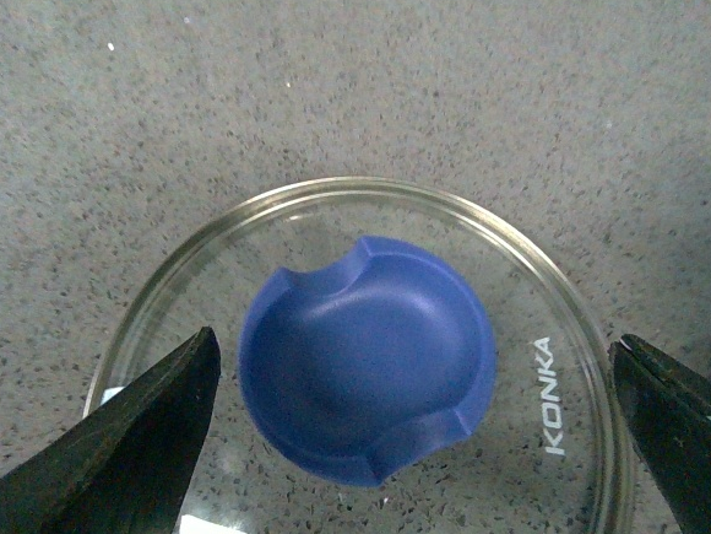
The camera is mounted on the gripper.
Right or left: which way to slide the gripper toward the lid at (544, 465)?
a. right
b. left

a

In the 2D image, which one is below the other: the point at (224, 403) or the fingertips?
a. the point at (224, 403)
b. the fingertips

a

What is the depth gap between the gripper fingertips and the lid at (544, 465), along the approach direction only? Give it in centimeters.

1.7 cm

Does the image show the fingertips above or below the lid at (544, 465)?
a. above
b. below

a

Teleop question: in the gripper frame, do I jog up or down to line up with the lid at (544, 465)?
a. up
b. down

b

